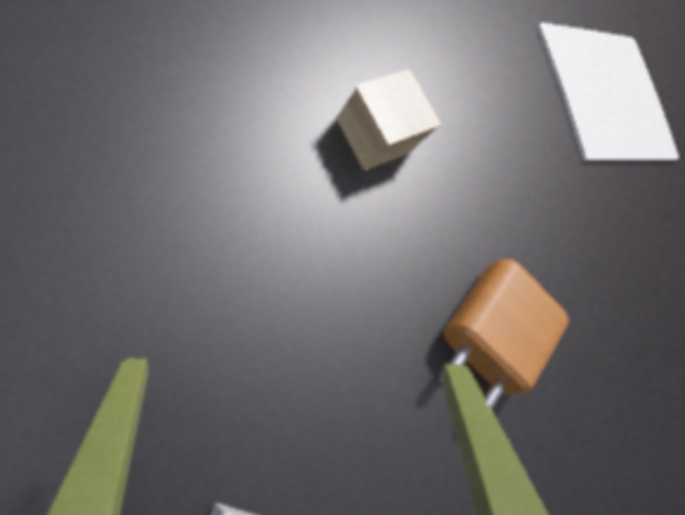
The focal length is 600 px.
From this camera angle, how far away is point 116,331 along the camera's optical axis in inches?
7.15

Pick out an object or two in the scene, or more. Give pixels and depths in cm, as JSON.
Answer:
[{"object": "tile", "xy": [608, 95], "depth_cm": 28.7}, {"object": "plug", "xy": [506, 329], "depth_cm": 20.8}]

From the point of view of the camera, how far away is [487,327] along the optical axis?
0.206 m

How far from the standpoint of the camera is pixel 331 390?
20.1 centimetres

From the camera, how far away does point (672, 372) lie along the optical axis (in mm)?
259

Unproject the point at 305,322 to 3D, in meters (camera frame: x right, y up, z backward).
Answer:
(-0.012, -0.022, -0.204)

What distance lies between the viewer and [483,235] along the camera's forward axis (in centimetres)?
23.9

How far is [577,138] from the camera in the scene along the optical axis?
0.272 metres

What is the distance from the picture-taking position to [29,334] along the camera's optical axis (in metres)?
0.171

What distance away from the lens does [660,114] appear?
0.299 metres

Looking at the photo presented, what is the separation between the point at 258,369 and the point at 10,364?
0.080m

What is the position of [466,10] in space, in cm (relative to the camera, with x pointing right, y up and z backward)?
(6.4, 11.7, -27.2)
